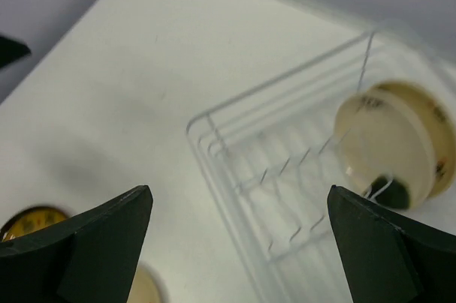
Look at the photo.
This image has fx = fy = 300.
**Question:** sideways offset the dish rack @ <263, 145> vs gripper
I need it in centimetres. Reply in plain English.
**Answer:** It's 3.8cm to the right.

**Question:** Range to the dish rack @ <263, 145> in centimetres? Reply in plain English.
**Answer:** About 46.7cm from the camera.

